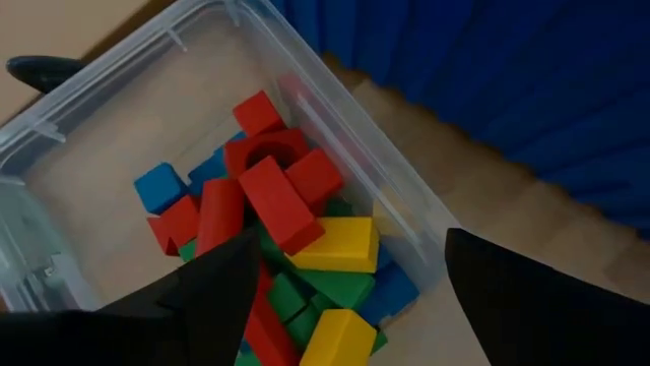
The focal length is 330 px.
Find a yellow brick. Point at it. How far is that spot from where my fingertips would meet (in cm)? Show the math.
Where the fingertips would meet: at (357, 243), depth ≈ 11.0 cm
Yellow brick: at (339, 347), depth ≈ 20.4 cm
Ahead = object depth − fingertip depth = 20.4 − 11.0 = 9.4 cm
Right of the fingertips ≈ -0.2 cm
Down from the fingertips ≈ 8.1 cm
Total distance = √(ahead² + right² + down²) = √(9.4² + (-0.2)² + 8.1²) = 12.4 cm
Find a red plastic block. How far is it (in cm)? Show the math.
Location: (295, 228)
Edge pixels: (251, 167), (305, 245)
Size in pixels = √((305 − 251)² + (245 − 167)²) = 95 px
Actual size ≈ 6.4 cm
Distance from the camera = focal length × actual size ÷ size in pixels = 330 × 6.4 ÷ 95 = 22.2 cm
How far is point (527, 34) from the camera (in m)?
0.144
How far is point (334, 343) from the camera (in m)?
0.205
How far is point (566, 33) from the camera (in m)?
0.133
